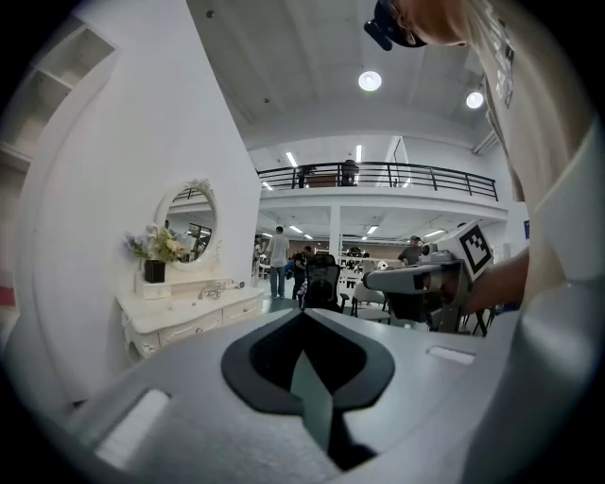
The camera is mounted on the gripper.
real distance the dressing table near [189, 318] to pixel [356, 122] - 5.47 metres
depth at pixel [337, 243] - 3.39 metres
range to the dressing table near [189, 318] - 0.51 metres
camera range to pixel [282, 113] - 3.82 metres
